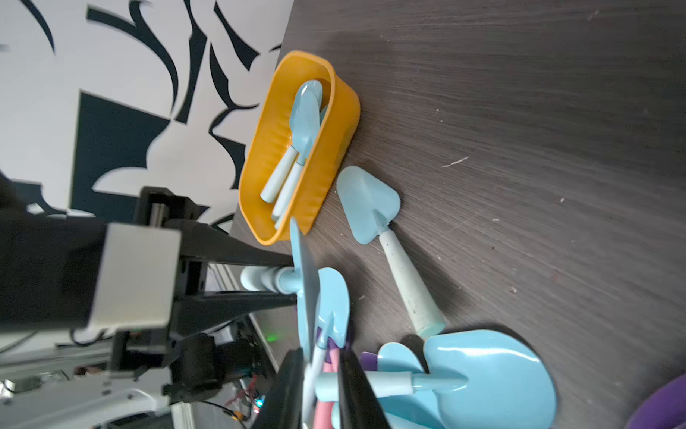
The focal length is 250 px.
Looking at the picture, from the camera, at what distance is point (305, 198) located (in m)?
0.330

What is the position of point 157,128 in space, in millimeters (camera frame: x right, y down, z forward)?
(-373, -160, 480)

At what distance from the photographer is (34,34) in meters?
0.338

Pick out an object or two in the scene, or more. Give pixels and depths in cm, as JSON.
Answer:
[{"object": "yellow box", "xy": [341, 128], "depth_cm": 31.0}]

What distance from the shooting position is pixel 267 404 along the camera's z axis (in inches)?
2.53

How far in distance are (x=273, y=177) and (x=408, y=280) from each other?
0.920ft

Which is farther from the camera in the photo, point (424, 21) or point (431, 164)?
point (424, 21)

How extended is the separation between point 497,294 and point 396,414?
14.1 centimetres

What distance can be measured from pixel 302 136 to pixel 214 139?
29.9 cm

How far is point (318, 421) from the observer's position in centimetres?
29.7

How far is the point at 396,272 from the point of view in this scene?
248 millimetres

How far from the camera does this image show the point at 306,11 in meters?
0.449

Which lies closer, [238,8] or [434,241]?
[434,241]

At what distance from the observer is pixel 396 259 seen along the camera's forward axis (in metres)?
0.254

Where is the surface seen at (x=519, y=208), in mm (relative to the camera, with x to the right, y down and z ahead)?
(138, -4, 209)

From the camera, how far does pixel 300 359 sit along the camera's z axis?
0.084 metres

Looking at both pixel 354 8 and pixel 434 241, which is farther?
pixel 354 8

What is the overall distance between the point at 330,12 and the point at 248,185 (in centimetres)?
29.0
